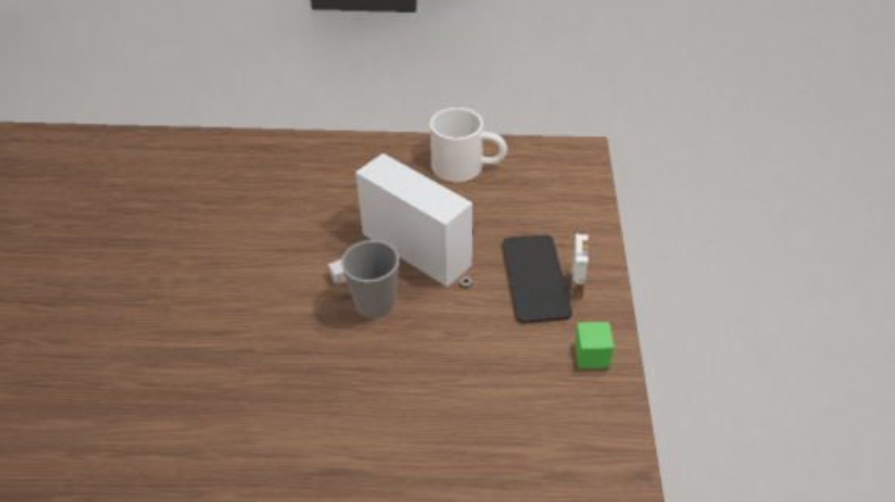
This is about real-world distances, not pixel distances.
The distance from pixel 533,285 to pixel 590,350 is 13.4cm.
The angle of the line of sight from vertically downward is 44 deg.
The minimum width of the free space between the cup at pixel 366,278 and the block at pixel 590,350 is 21.7cm.
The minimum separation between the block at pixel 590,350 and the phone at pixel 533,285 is 3.4cm.
